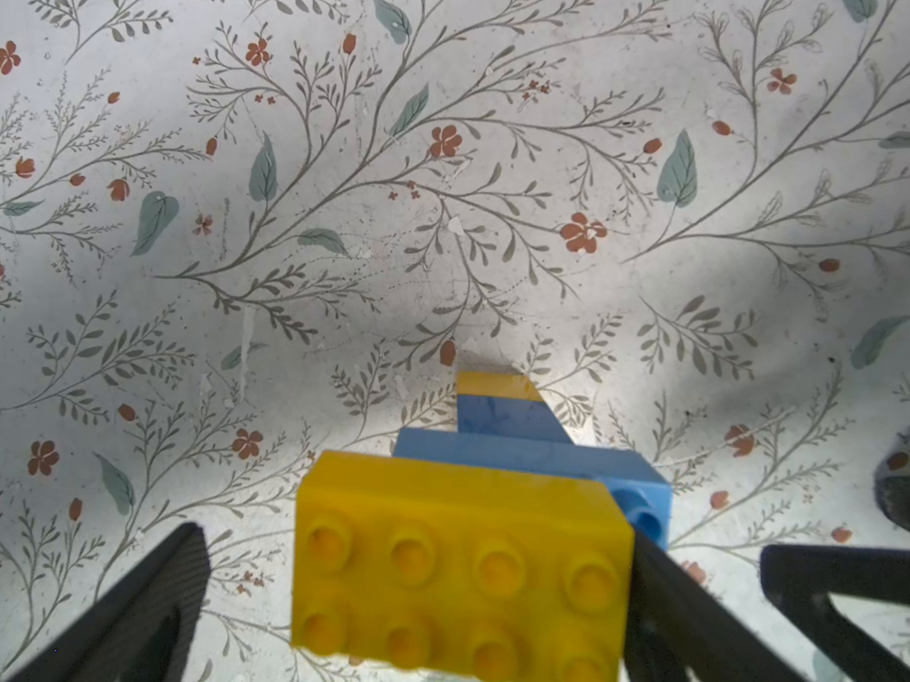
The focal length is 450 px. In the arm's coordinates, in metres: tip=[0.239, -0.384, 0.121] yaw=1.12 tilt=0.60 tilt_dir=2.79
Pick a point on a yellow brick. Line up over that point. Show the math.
Yellow brick: pixel (453, 591)
Where the gripper would land: (402, 544)
Offset right in the image ≈ 0.011 m
Offset up in the image ≈ -0.001 m
Image right, in the arm's axes = (cos(yaw), sin(yaw)) = (cos(1.12), sin(1.12)) = (0.436, 0.900)
Image up, in the arm's axes = (-sin(yaw), cos(yaw)) = (-0.900, 0.436)
Move = offset right × image right + offset up × image up = 0.011 × (0.436, 0.900) + (-0.001) × (-0.900, 0.436) = (0.006, 0.009) m
New position = tip + move = (0.239, -0.384) + (0.006, 0.009) = (0.245, -0.375) m
Distance to move = √(0.006² + 0.009²) = 0.011 m
Already lined up (within 0.02 m)? 0.011 < 0.02, so yes
